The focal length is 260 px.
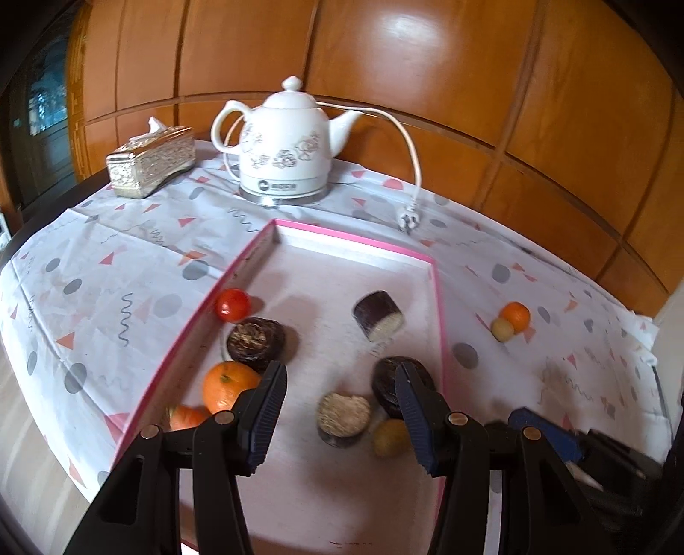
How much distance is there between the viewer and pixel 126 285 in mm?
217

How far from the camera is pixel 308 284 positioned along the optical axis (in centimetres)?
25.4

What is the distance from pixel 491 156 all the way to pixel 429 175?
130 millimetres

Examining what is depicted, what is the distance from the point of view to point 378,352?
21.2cm

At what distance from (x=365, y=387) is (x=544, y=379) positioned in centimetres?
22.3

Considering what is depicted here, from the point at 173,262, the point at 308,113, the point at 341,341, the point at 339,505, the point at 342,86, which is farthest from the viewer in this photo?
the point at 342,86

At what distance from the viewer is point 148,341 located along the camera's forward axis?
18.1 centimetres

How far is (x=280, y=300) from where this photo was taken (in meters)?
0.235

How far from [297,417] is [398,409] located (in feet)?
0.223

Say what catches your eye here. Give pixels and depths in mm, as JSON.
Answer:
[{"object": "orange", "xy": [227, 384], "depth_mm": 137}, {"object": "carrot", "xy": [188, 416], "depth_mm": 126}, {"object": "tomato", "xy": [232, 304], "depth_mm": 196}, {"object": "dark round fruit", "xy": [255, 344], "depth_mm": 172}, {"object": "pink tray", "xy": [437, 325], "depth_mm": 216}]

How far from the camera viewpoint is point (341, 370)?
7.66 inches

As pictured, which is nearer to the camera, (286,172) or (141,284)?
(141,284)

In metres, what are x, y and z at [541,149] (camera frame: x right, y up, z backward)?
(0.366, 0.270, -0.312)

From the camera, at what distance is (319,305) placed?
23.7 centimetres

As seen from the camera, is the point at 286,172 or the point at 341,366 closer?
the point at 341,366

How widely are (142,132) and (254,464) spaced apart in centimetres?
92.5

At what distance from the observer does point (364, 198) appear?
0.424m

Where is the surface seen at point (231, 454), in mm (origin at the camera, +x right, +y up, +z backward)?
(-33, -48, -65)
